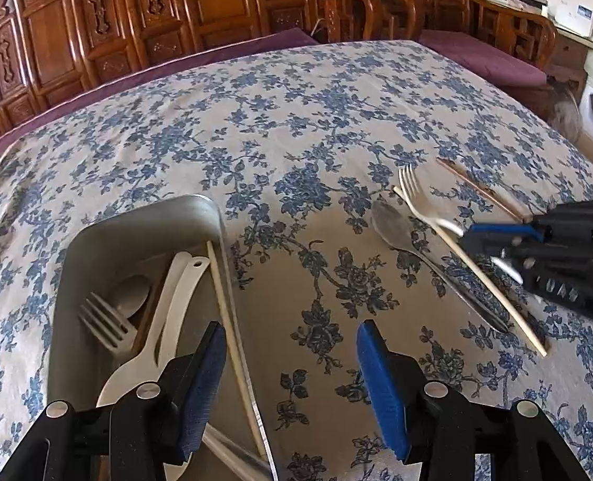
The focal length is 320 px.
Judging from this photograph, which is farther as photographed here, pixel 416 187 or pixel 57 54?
pixel 57 54

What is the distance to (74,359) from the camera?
16.4cm

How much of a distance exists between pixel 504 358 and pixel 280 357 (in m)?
0.155

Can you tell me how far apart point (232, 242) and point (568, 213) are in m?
0.264

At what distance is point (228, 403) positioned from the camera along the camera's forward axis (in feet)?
0.579

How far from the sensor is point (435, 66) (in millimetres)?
517

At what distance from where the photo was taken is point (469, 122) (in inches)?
14.69

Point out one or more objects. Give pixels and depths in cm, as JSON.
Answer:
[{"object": "tablecloth", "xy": [294, 122], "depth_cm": 37.7}, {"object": "metal spoon", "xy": [391, 221], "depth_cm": 26.5}, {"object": "pale chopstick", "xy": [493, 290], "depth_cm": 20.9}, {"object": "purple cushion", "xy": [483, 56], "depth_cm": 85.2}, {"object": "metal tray", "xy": [210, 216], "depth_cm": 22.7}, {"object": "brown chopstick", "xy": [478, 187], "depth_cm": 28.4}]

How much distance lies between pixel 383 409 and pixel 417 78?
538 millimetres

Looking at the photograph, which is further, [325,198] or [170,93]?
[170,93]

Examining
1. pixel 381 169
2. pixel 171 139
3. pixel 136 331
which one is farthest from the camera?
pixel 171 139

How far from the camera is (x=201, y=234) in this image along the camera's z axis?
9.66 inches

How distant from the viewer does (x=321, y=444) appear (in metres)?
0.158

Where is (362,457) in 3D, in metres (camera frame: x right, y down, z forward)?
(0.038, 0.123, 0.151)

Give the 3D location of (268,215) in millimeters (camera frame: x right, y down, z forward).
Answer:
(-24, -22, 278)

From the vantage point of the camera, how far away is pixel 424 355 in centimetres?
18.8

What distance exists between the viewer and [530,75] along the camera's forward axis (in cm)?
80.6

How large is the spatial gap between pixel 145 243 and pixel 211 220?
61 mm
